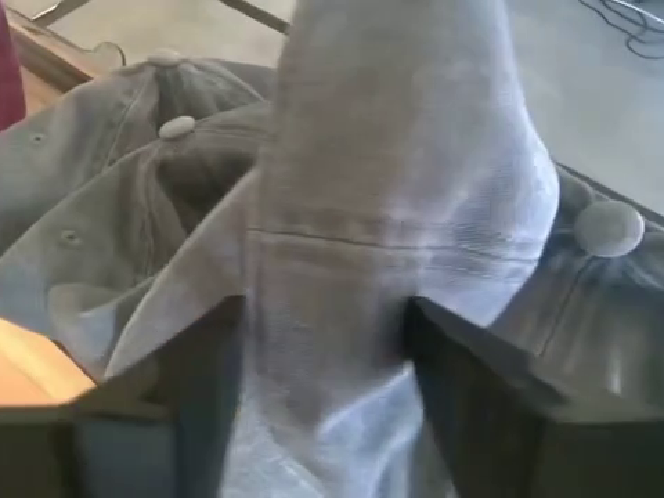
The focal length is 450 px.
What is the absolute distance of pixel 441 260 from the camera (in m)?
0.112

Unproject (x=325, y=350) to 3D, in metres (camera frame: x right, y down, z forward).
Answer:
(-0.002, 0.024, 0.109)

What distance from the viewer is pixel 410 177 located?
0.345ft

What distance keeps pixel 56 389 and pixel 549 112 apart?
2045 millimetres

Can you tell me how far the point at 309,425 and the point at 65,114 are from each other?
176 millimetres

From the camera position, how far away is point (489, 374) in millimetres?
79

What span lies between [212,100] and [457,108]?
0.140m

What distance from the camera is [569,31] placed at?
2207 millimetres

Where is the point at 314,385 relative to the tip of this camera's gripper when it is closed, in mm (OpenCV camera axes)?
(-5, 15, 1)

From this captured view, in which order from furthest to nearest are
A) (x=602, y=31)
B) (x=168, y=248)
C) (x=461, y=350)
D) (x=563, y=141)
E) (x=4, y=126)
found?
(x=602, y=31), (x=563, y=141), (x=4, y=126), (x=168, y=248), (x=461, y=350)

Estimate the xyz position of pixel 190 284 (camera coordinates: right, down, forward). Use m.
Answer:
(-0.040, 0.010, 0.124)

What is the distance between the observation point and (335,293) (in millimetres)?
106

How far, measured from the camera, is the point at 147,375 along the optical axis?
0.064m

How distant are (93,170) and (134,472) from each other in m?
0.175

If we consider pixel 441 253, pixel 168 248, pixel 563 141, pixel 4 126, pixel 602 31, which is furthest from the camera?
pixel 602 31

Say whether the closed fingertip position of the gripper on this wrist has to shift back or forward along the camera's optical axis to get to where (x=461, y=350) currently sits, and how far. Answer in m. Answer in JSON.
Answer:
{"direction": "back", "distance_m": 0.020}

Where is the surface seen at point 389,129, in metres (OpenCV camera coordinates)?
(0.013, -0.027, 0.103)

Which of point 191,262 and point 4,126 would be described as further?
point 4,126

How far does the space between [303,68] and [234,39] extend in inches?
74.38

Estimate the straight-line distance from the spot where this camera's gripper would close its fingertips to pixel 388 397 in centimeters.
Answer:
2.3

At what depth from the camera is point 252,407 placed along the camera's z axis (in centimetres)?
11.3

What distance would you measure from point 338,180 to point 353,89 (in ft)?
0.068

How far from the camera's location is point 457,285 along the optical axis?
116 mm

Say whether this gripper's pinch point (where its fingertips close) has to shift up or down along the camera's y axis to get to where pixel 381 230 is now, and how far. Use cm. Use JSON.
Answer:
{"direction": "up", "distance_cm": 2.3}

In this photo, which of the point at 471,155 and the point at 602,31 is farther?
the point at 602,31

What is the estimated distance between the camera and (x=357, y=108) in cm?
10.3

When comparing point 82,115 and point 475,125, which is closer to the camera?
point 475,125
